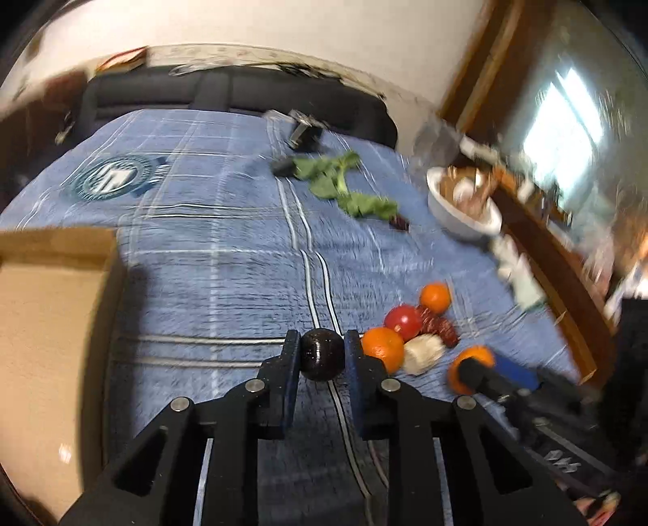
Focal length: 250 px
Point (186, 88) is how far from the camera?

809 millimeters

depth from camera for point (406, 262)

247 millimeters

As seen in the photo, which lies farther from the camera: point (292, 273) or point (504, 254)?

point (504, 254)

Which of point (325, 85) and point (412, 103) is at the front, depth-wise?

point (325, 85)

What is the depth value of point (378, 81)?

1117 millimeters

Any idea how far point (406, 262) is from point (412, 103)?

1498 millimeters

